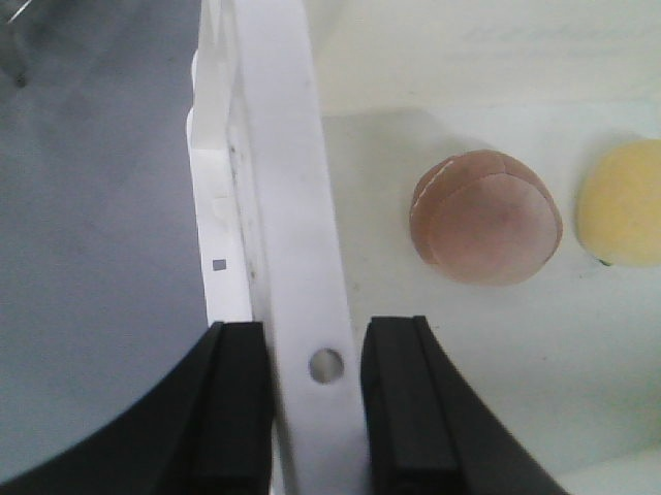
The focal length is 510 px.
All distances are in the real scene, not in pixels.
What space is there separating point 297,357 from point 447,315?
0.256 m

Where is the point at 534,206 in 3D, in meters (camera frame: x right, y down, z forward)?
(0.132, -0.011, 0.312)

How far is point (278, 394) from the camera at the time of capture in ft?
0.277

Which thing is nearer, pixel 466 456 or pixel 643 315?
pixel 466 456

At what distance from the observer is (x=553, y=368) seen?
0.341 meters

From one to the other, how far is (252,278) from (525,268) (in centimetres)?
25.8

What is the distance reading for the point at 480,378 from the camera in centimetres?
33.1

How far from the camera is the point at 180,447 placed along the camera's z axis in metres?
0.068

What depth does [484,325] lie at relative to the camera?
32.9 centimetres

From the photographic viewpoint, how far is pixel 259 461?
0.072 metres

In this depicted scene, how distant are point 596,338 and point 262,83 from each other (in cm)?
34.4

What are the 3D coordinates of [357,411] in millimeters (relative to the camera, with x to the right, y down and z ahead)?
(6, 30, 83)

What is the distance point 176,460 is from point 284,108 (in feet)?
0.200

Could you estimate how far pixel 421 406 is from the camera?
0.256ft

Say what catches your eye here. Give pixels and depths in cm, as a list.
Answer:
- box (290, 206): 9.2 cm

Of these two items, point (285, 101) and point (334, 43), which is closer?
point (285, 101)

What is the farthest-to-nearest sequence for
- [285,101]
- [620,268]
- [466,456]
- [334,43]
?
1. [620,268]
2. [334,43]
3. [285,101]
4. [466,456]

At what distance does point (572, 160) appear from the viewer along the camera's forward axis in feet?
1.236
